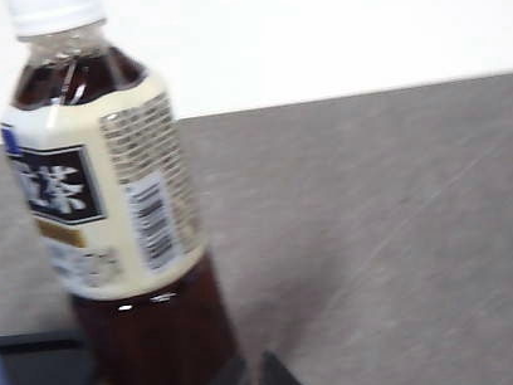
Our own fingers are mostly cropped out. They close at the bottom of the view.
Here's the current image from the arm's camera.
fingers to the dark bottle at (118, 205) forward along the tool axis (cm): 7.2
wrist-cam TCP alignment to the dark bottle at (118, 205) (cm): left 4.4 / up 1.4
